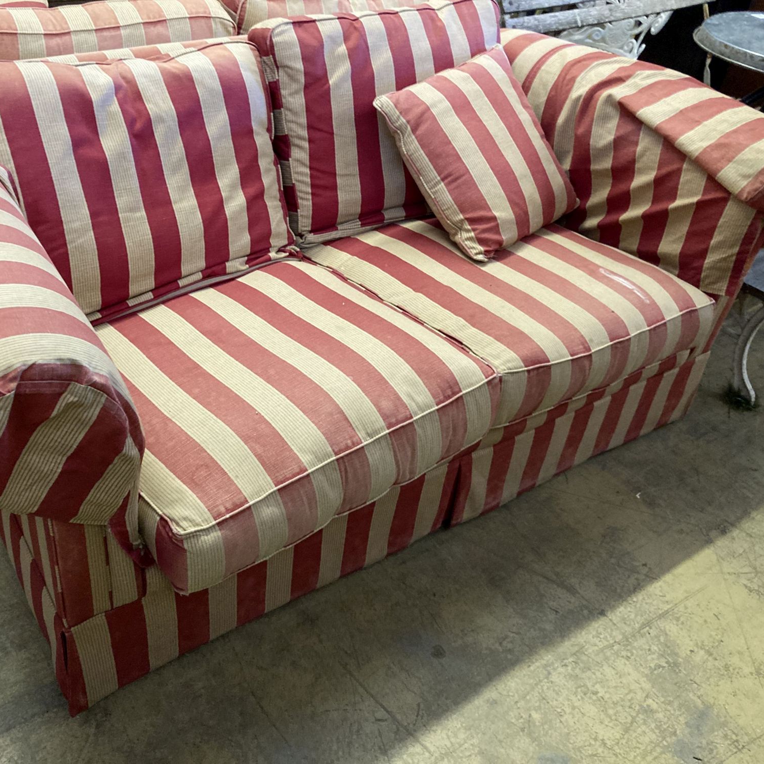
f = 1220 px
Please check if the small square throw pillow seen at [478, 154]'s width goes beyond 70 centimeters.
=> no
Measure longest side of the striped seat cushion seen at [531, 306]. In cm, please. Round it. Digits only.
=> 83
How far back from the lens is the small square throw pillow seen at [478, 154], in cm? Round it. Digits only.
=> 259
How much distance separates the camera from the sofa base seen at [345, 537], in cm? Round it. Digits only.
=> 235
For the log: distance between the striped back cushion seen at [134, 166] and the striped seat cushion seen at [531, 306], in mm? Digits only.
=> 828
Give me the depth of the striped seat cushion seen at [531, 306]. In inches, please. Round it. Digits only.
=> 96
